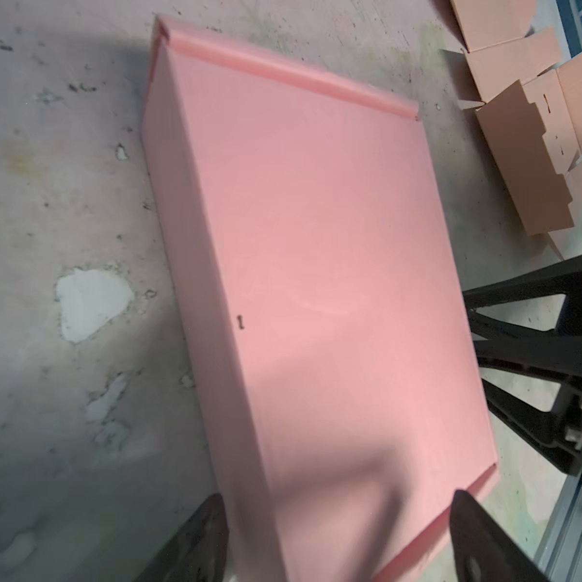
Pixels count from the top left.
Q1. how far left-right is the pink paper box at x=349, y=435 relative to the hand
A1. right by 0.5 cm

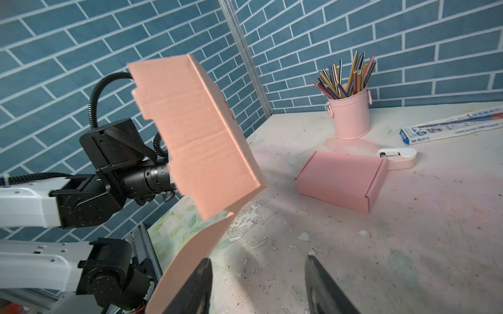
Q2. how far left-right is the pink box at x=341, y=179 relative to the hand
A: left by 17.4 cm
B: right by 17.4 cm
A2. B

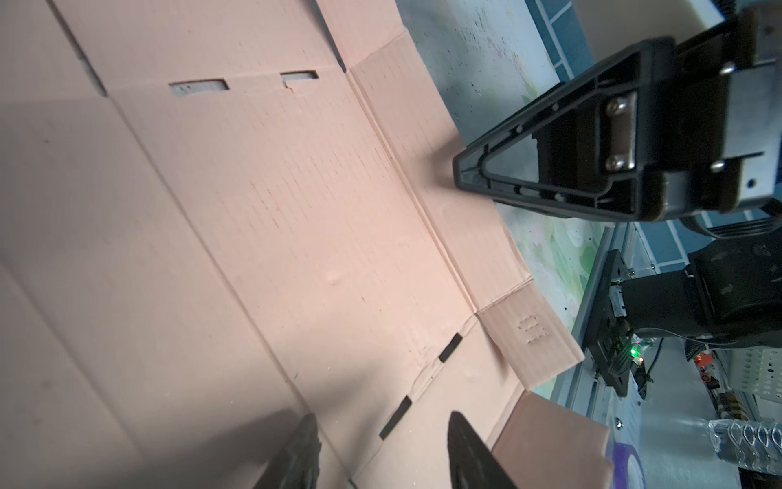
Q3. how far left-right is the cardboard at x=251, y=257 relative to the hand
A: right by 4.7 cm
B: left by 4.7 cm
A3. B

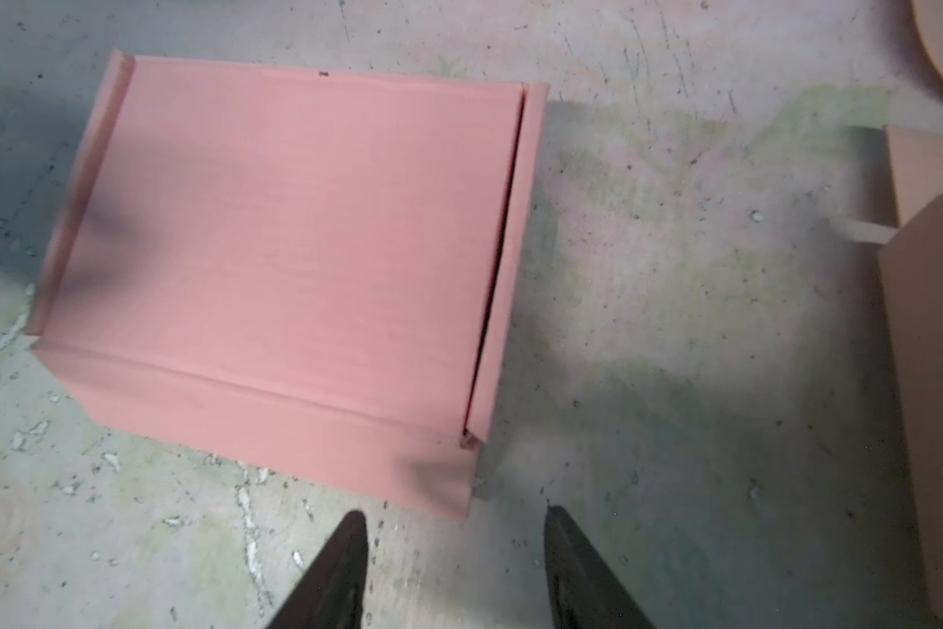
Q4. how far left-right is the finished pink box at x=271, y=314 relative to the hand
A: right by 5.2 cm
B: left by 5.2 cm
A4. B

